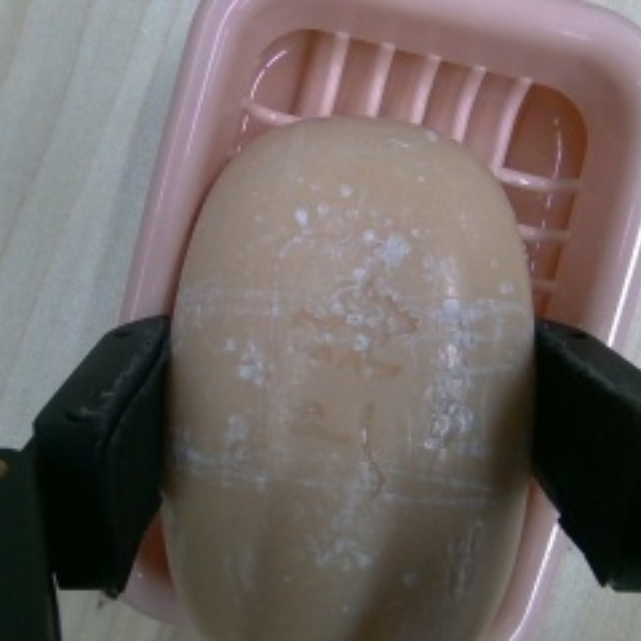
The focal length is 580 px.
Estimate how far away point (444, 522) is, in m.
0.073
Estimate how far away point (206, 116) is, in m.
0.106
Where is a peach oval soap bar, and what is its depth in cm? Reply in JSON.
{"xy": [351, 380], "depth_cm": 7.3}
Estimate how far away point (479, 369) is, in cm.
7.5
